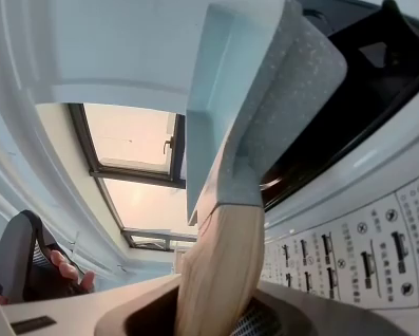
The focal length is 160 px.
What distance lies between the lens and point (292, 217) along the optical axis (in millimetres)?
92

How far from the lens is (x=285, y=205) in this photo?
104 millimetres

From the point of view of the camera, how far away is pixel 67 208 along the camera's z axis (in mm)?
1385

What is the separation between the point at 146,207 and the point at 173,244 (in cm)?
168.0

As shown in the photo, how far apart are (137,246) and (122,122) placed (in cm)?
323.8

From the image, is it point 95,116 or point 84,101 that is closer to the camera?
point 84,101

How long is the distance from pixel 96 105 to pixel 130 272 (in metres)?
3.895

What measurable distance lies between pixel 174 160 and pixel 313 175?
1457 millimetres

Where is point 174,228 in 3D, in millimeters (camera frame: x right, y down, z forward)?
(-649, 1097, 2736)

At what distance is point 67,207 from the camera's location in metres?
1.385

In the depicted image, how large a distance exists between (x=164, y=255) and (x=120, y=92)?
3.730 m

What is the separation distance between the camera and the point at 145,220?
2.461m

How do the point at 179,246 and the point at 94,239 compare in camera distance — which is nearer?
the point at 94,239

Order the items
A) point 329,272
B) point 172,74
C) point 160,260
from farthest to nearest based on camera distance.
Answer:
1. point 160,260
2. point 172,74
3. point 329,272

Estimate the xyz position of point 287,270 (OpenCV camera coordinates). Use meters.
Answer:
(0.050, 0.062, 0.081)

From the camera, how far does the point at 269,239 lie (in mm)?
110

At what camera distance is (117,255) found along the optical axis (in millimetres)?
2821

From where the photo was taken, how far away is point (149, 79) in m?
0.745

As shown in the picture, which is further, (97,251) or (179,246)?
(179,246)

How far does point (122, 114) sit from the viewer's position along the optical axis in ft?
3.769

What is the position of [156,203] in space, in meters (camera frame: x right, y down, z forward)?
(-0.724, 0.467, 2.076)

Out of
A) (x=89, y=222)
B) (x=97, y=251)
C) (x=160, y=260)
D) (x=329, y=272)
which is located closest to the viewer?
(x=329, y=272)

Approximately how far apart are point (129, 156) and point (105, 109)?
500mm
